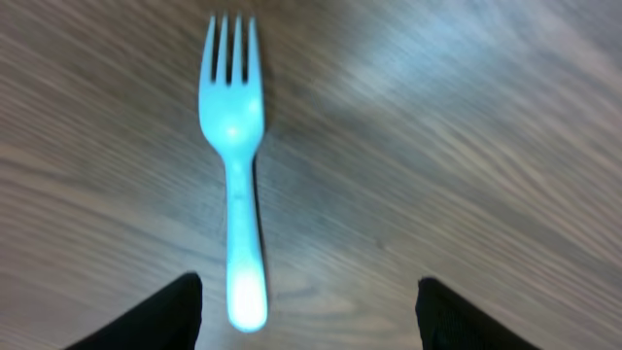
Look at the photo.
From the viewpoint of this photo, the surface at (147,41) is 0.123 m away.
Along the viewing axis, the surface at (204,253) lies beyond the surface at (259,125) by 0.040 m.
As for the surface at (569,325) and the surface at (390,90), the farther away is the surface at (569,325).
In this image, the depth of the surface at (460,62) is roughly 0.123 m.
